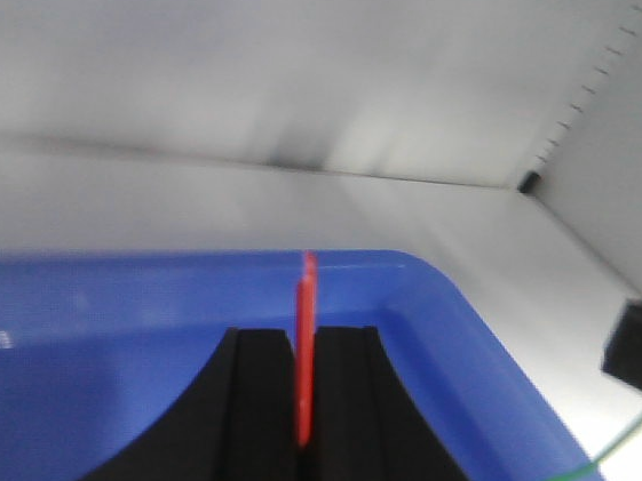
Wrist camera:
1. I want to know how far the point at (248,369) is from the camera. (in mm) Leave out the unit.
92
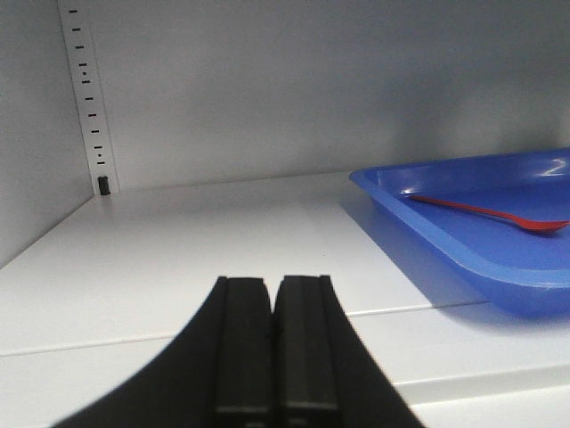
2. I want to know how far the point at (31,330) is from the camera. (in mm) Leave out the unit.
247
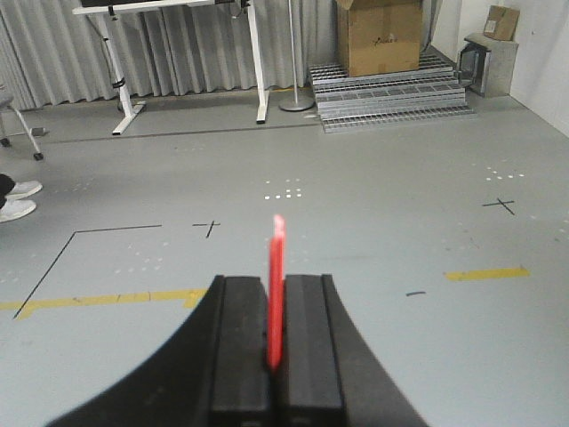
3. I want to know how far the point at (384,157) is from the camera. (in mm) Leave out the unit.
2392
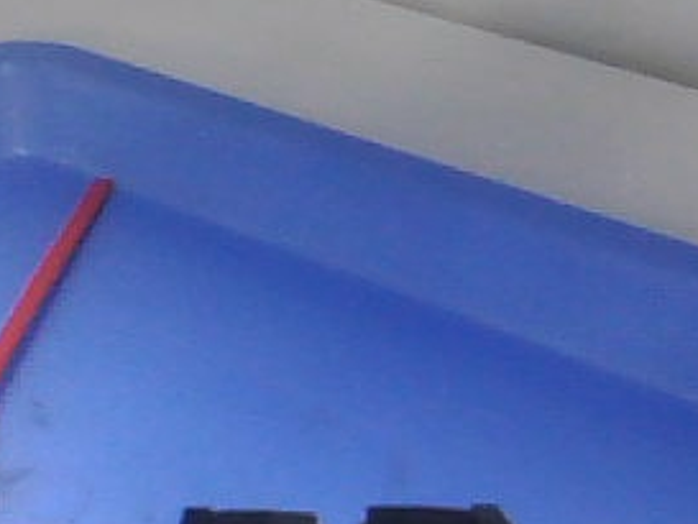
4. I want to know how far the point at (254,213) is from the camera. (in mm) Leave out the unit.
367
